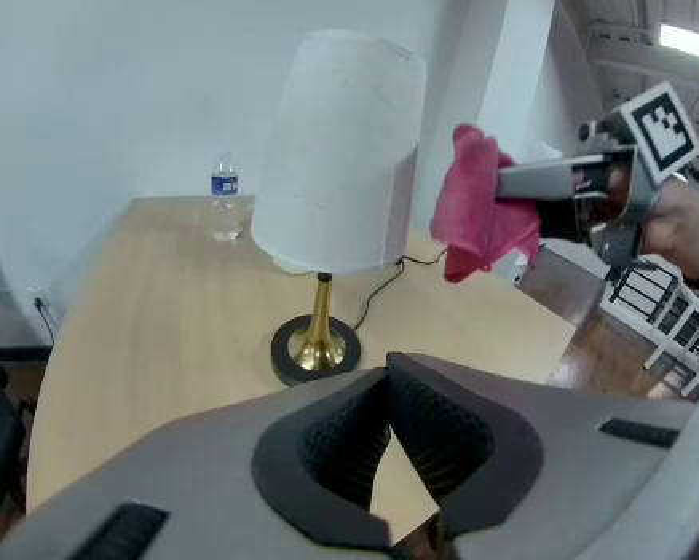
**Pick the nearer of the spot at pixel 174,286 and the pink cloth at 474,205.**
It looks like the pink cloth at 474,205 is nearer.

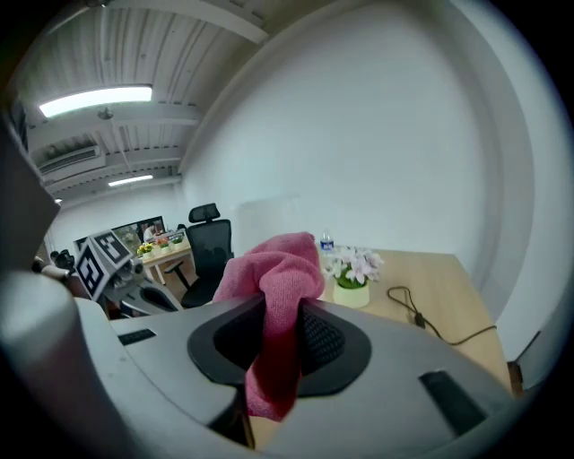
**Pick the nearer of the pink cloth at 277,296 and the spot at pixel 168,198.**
It looks like the pink cloth at 277,296 is nearer.

